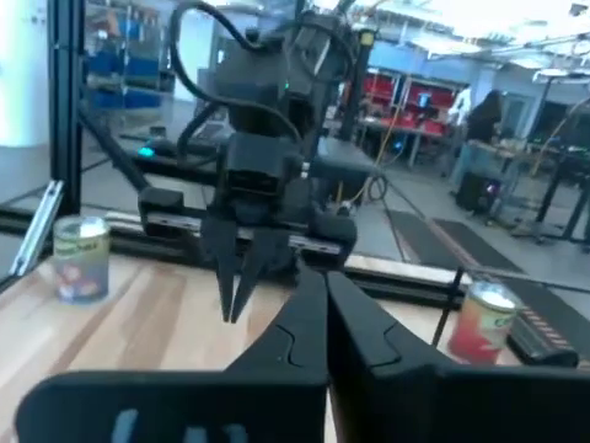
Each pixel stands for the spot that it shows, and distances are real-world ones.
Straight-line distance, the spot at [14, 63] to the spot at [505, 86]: 4.776 m.
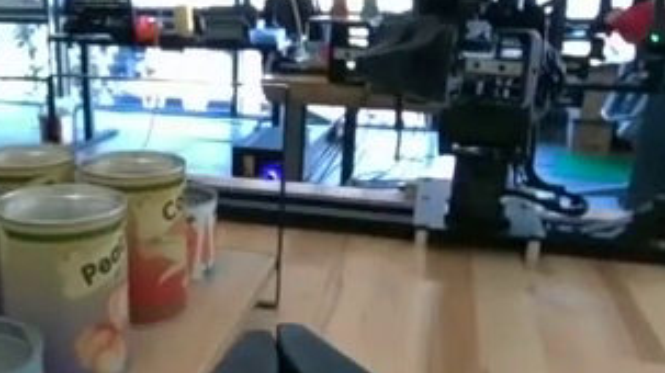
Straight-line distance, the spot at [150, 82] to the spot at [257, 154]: 1.384 m.
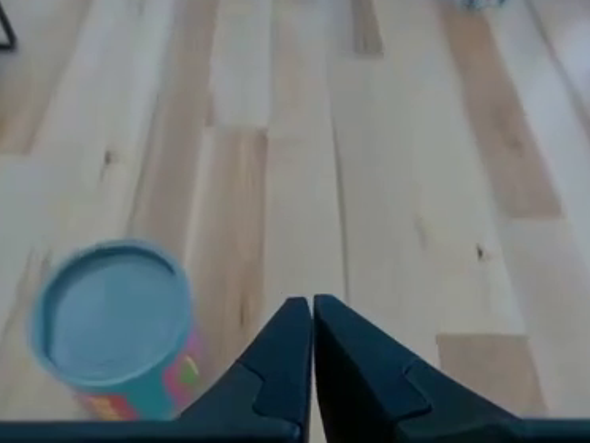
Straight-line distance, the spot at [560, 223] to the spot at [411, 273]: 0.099 m.
